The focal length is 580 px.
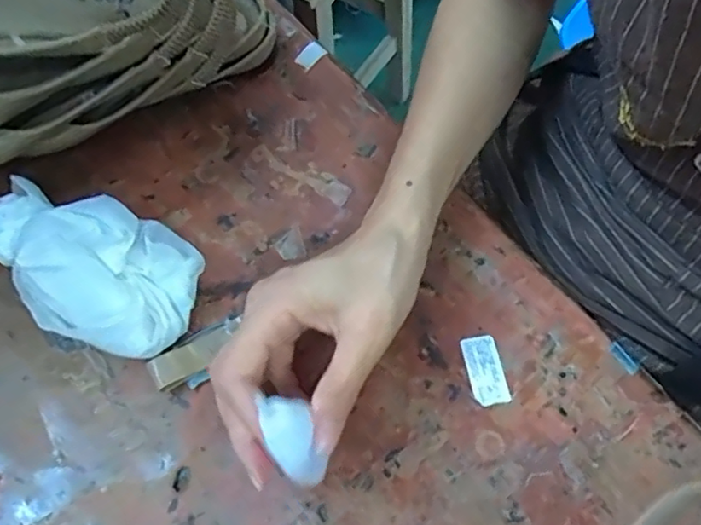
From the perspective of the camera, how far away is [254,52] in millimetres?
424

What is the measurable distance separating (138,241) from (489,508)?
242 millimetres

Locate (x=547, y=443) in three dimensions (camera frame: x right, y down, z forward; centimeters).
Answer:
(10.9, 10.0, 32.1)

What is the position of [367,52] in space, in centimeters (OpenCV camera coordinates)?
(3.4, -42.7, 116.7)

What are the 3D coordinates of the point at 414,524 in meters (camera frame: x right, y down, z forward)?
(0.034, 0.137, 0.310)

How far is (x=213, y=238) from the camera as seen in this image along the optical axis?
389 mm

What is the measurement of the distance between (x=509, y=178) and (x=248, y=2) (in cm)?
23.2

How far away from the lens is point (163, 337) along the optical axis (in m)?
0.33

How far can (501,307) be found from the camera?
35.7cm

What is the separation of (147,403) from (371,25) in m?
0.98

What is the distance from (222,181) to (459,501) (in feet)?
0.84

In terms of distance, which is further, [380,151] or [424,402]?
[380,151]

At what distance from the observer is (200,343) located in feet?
1.14

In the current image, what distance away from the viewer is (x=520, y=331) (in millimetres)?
350

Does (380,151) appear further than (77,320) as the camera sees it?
Yes

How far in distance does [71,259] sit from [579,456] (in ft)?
0.98

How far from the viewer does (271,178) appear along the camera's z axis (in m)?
0.41

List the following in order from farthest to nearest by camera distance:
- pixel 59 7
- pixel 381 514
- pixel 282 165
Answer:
pixel 282 165, pixel 59 7, pixel 381 514

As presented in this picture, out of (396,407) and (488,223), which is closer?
(396,407)

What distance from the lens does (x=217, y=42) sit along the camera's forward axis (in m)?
0.38

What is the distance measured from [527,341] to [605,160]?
0.423ft

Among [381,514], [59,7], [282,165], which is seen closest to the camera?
[381,514]

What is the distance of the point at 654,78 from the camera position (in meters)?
0.24
